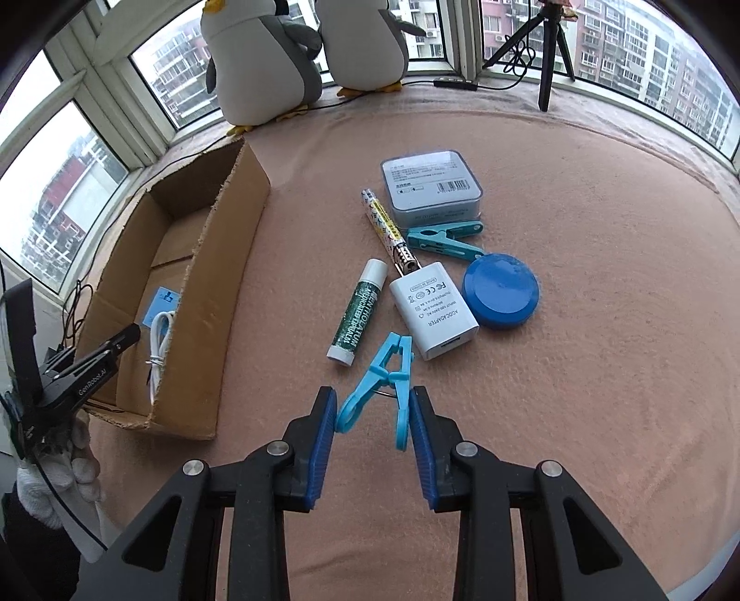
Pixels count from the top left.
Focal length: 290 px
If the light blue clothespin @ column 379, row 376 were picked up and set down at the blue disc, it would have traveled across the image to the right.
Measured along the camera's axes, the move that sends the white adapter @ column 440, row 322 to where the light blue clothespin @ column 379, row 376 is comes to 3.4 cm left, 2.2 cm down and 3.1 cm back.
